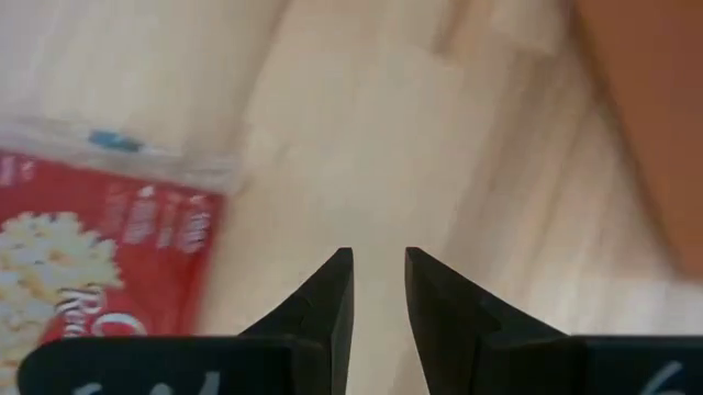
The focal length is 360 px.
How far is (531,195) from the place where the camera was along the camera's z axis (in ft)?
0.627

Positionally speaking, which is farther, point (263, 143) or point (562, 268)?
point (562, 268)

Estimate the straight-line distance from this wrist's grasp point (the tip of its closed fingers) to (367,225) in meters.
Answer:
0.066

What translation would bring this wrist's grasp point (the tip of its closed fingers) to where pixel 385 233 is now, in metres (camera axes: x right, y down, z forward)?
(0.007, -0.002, 0.068)

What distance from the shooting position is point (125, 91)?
15.4 cm

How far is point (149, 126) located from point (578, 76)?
0.221 metres

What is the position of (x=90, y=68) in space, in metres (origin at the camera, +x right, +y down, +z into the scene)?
(-0.112, -0.057, 0.152)

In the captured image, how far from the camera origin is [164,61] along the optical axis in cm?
15.7

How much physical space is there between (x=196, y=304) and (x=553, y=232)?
7.36 inches

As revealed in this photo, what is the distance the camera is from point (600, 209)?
199 millimetres

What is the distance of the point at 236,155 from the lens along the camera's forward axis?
163 mm

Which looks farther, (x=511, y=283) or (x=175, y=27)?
(x=511, y=283)

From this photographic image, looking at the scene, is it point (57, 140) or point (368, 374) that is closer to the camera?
point (57, 140)

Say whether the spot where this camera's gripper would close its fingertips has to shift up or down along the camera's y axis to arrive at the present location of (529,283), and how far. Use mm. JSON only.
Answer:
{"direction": "down", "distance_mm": 27}

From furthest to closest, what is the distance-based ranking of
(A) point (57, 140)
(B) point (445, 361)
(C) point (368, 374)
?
(C) point (368, 374), (A) point (57, 140), (B) point (445, 361)

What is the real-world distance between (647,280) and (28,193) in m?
0.319

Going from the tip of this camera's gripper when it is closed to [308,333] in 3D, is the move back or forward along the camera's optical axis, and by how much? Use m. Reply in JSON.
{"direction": "back", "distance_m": 0.051}

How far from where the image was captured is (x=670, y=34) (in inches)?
5.63

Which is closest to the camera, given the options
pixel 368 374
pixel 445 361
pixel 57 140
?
pixel 445 361

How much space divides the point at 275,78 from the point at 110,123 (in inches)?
2.93

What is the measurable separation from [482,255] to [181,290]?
0.149 metres

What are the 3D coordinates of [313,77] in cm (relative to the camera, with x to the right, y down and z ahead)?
(-1.7, -5.8, 16.9)

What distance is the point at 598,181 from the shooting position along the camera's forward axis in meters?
0.199

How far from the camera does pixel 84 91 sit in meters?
0.151

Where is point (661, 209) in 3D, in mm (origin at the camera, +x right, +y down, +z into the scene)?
(167, 5, 188)

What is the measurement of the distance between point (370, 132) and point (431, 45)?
2.16 inches

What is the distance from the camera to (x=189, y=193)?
0.160 metres
